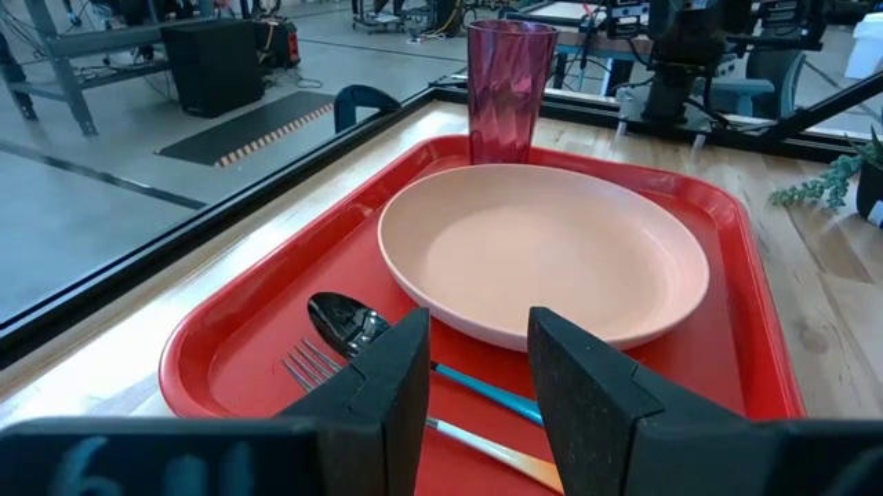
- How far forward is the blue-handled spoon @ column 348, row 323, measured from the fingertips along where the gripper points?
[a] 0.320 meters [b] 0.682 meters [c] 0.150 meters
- c
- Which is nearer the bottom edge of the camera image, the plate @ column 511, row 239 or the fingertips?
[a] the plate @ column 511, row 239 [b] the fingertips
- b
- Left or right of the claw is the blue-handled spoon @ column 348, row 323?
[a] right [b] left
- b
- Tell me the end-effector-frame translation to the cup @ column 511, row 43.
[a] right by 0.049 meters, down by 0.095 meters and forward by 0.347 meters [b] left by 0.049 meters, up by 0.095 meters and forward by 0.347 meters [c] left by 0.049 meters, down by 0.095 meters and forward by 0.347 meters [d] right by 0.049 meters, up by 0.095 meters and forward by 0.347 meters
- d
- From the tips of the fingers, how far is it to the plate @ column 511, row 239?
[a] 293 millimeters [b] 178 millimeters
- a
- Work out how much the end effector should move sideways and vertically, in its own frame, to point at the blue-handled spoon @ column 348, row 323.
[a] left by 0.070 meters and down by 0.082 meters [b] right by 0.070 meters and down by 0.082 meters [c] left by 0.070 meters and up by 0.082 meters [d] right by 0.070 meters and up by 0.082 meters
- a
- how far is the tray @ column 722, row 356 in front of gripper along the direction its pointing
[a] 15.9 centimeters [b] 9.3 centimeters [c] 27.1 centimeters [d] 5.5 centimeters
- a
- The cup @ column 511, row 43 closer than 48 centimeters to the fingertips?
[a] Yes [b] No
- a
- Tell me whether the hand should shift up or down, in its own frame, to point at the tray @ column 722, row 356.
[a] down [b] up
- a
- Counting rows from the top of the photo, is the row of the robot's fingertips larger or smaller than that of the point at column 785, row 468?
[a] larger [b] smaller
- b
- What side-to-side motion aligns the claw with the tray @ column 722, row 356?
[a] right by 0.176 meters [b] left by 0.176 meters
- a
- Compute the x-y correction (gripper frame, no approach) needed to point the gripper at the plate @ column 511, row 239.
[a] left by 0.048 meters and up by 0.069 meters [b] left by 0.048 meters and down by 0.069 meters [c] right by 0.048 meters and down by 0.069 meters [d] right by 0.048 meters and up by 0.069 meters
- c
